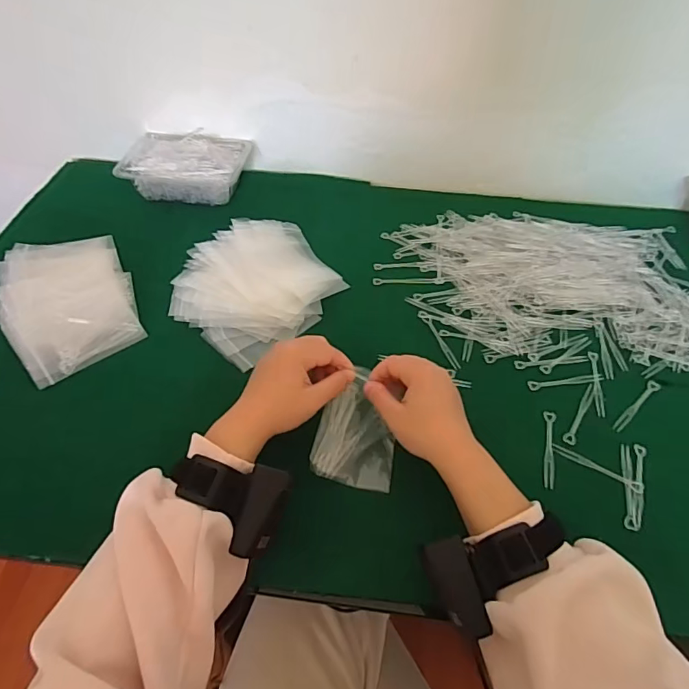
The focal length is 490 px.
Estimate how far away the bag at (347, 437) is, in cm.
47.0
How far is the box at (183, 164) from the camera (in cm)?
74.7
